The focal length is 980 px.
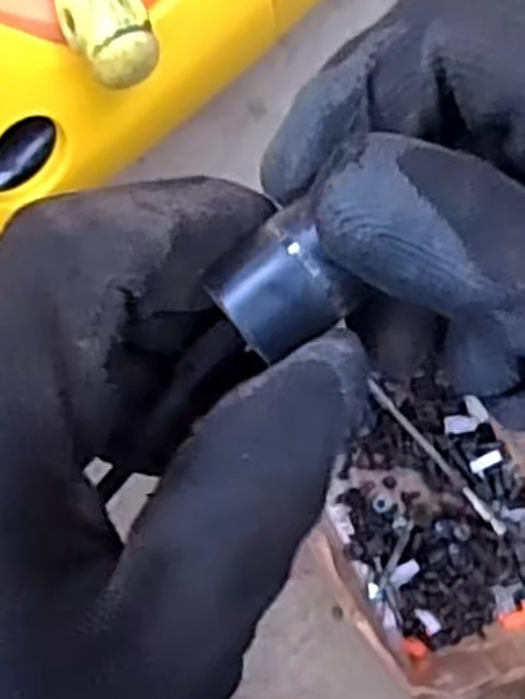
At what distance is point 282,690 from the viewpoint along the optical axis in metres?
0.64

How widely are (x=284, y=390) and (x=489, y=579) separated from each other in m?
0.49

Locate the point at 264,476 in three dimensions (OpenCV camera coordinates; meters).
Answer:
(0.000, 0.022, 0.164)

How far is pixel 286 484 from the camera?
166mm

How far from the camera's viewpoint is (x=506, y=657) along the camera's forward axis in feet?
1.90

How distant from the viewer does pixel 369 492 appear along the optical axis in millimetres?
640

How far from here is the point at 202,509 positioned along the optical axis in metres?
0.16

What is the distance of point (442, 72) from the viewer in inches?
6.57

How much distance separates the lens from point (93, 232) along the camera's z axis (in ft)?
0.52

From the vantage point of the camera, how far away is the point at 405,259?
0.16m

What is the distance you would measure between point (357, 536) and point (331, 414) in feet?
1.59

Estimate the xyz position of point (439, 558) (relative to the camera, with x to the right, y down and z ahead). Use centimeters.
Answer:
(11.4, 13.5, 62.5)

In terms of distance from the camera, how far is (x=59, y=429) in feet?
0.50

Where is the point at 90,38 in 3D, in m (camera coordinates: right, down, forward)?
(-0.063, -0.114, 0.362)

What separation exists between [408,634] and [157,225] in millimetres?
514

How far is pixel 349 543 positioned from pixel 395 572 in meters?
0.04
